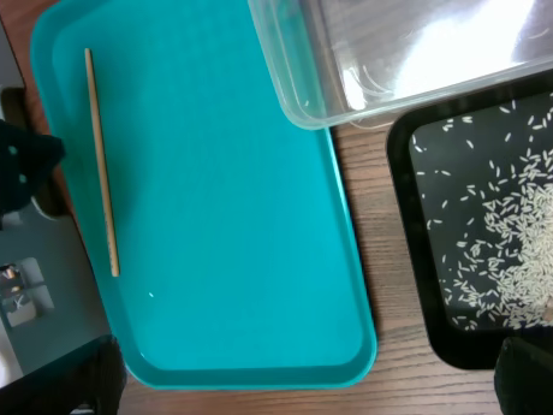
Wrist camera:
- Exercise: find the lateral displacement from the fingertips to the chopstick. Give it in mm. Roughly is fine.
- left 225 mm
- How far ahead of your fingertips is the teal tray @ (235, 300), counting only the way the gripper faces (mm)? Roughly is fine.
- 243 mm
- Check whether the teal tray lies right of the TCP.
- no
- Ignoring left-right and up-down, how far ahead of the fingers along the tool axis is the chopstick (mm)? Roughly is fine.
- 352 mm
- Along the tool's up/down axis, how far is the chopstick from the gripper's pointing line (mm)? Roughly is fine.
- up 57 mm
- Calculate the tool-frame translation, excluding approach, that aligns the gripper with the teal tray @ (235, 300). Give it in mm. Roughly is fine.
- left 74 mm / down 165 mm
